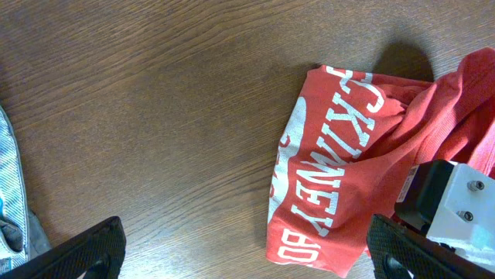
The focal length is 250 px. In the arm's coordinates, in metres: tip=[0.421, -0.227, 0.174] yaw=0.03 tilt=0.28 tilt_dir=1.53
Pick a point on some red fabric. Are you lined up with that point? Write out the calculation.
Red fabric: at (375, 124)
Going straight down, the gripper lands at: (244, 142)
Error right in the picture: about 0.123 m
Error up in the picture: about 0.025 m
Picture right, in the arm's axes = (cos(yaw), sin(yaw)) = (cos(0.03), sin(0.03)) = (1.000, 0.030)
Picture up, in the arm's axes = (-sin(yaw), cos(yaw)) = (-0.030, 1.000)
Move = error right * picture right + error up * picture up = 0.123 * (1.000, 0.030) + 0.025 * (-0.030, 1.000) = (0.122, 0.029) m
New position = tip + move = (0.421, -0.227) + (0.122, 0.029) = (0.543, -0.198) m
Distance to move = sqrt(0.122^2 + 0.029^2) = 0.125 m
Lined up (within 0.02 m)? 0.125 >= 0.02, so no
